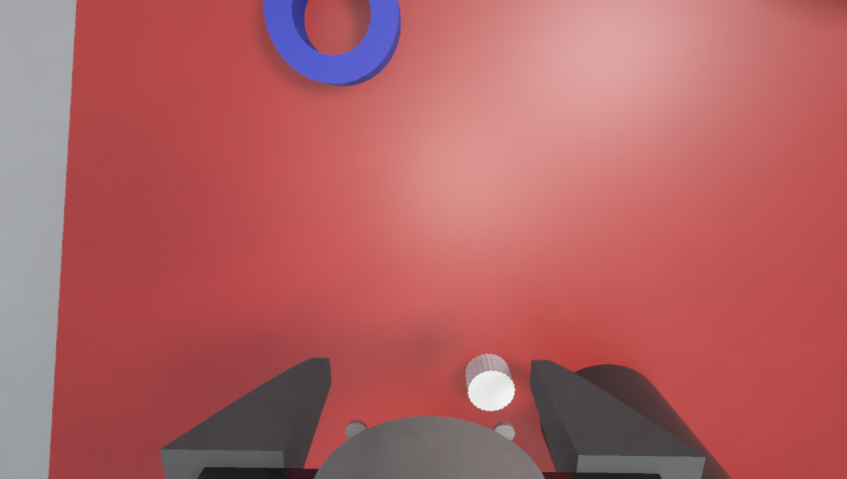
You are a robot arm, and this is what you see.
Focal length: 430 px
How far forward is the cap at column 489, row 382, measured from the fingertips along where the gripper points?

2.2 in.

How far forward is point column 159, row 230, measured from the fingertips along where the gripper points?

2.7 in.

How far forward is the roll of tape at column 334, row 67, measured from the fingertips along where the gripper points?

2.0 in.

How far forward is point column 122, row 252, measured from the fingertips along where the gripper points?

2.7 in.

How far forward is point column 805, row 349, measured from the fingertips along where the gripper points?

2.9 in.

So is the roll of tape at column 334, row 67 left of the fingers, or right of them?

It's left for the roll of tape at column 334, row 67.

